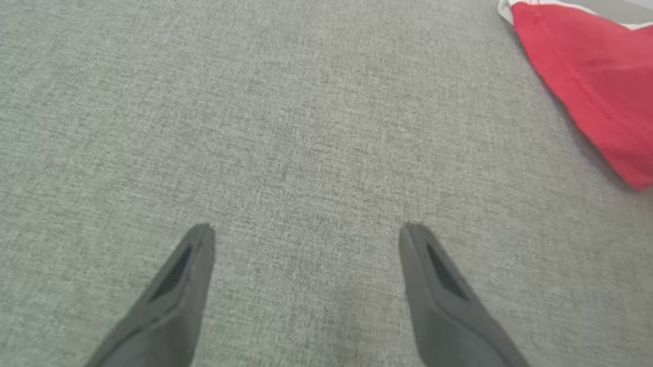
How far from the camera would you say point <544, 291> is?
6 in.
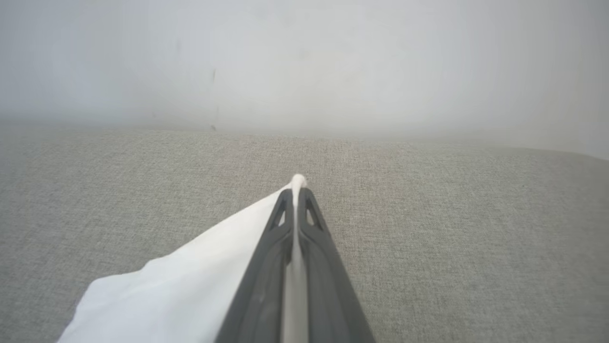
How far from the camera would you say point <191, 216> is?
6 in.
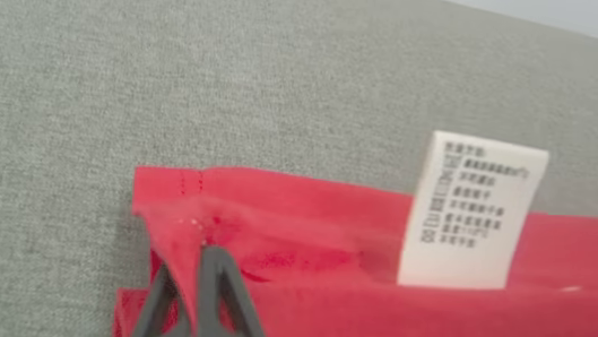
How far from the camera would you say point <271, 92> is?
9 in.
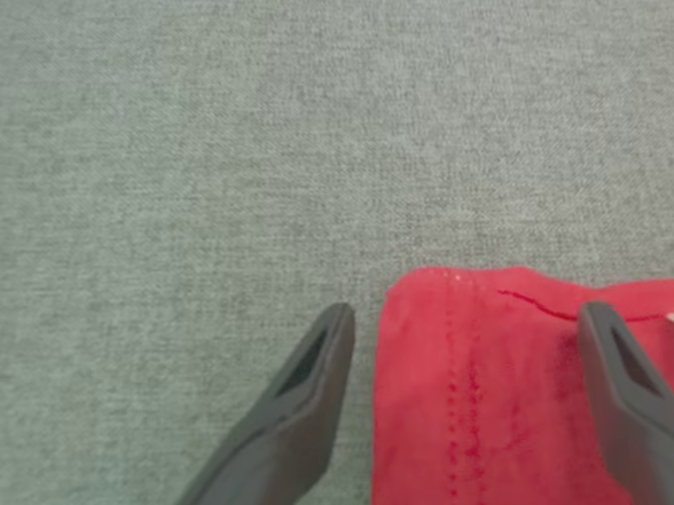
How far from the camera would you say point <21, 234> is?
5 in.
